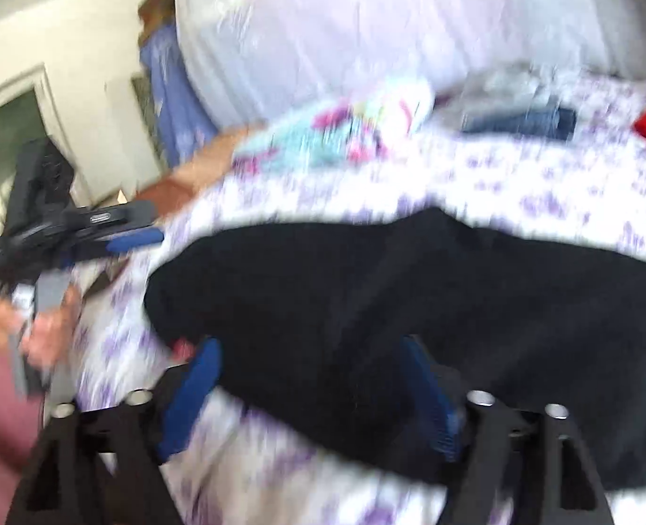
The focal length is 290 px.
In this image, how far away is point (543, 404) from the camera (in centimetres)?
10.8

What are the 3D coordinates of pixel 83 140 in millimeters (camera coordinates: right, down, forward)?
(-1325, -686, 1106)

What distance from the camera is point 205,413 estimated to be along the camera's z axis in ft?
0.573

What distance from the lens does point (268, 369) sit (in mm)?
190

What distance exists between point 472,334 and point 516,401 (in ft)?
0.183

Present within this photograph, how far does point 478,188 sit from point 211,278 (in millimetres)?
346

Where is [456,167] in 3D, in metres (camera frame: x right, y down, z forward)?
(0.210, -0.147, 0.405)

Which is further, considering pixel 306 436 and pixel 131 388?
pixel 131 388

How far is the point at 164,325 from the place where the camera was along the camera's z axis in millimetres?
261

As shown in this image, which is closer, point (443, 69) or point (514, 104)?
point (514, 104)

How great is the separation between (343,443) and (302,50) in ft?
3.395

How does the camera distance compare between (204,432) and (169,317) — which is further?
(169,317)

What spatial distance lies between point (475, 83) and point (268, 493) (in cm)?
74.0

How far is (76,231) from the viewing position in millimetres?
135

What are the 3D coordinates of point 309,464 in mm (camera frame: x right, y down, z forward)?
(-6, 111, 132)

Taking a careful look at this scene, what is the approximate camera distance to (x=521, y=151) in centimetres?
38.8

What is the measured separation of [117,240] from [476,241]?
0.280 metres

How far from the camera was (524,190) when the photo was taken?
0.963 feet

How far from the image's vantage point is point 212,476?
5.24 inches

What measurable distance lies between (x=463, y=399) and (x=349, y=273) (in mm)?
187

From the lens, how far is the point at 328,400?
16.4 cm

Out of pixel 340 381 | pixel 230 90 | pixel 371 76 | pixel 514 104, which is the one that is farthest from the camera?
pixel 230 90

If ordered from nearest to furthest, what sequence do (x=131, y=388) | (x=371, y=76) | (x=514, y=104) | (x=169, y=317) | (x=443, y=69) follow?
(x=131, y=388), (x=169, y=317), (x=514, y=104), (x=443, y=69), (x=371, y=76)
